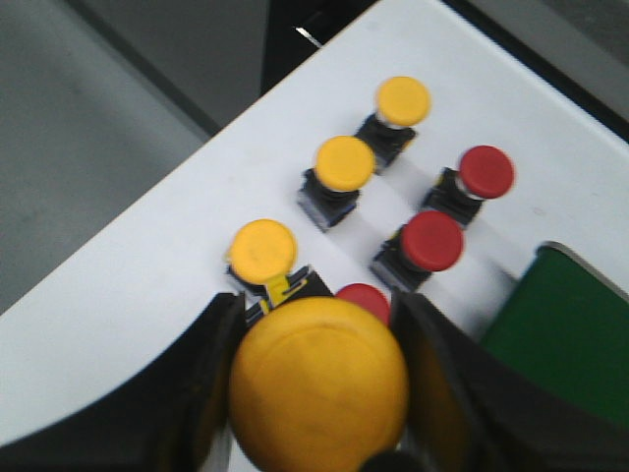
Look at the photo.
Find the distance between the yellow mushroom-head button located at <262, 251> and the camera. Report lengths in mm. 272mm.
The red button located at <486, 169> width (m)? 0.035m.
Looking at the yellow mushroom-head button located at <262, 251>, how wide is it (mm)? 39mm.
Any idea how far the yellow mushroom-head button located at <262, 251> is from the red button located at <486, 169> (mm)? 153mm.
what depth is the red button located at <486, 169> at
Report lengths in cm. 31.3cm.
